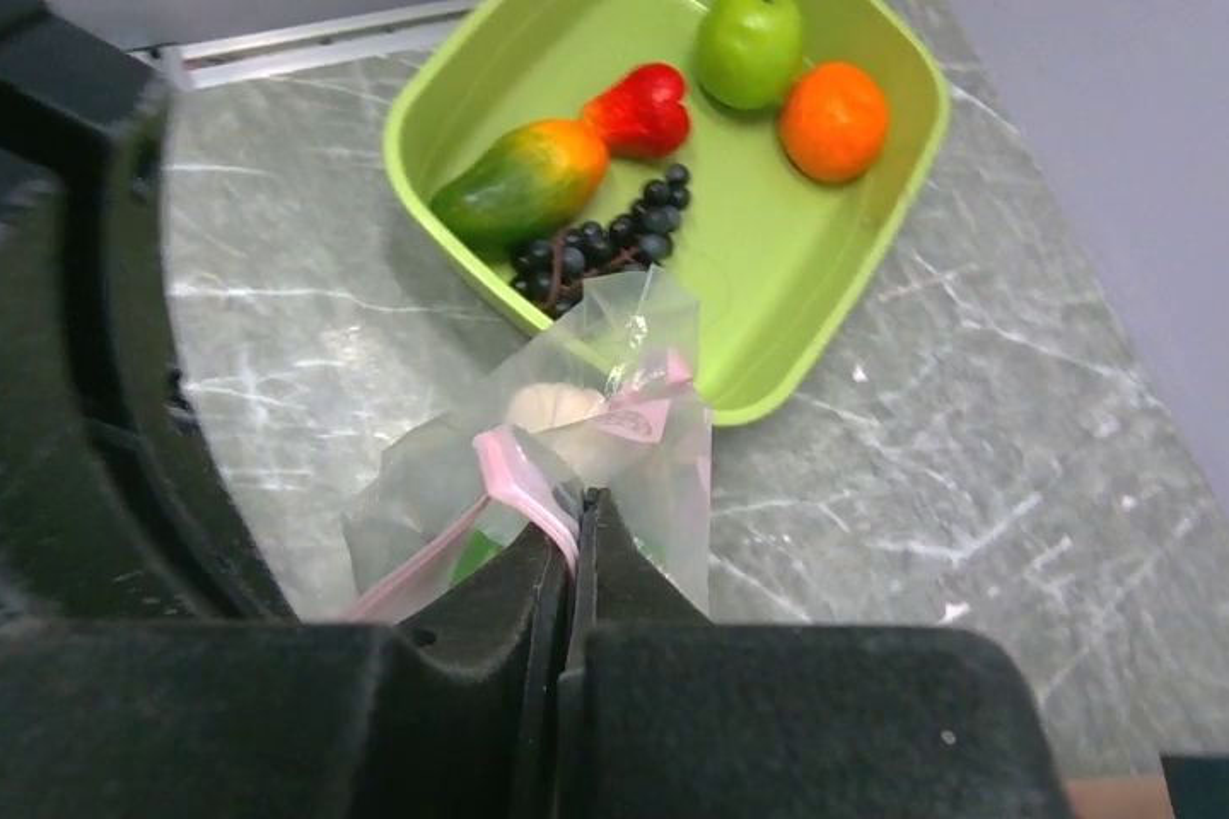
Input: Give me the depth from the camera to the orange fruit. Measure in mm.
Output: Around 521 mm
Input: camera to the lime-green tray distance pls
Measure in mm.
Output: Around 544 mm
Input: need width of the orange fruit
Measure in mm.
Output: Around 78 mm
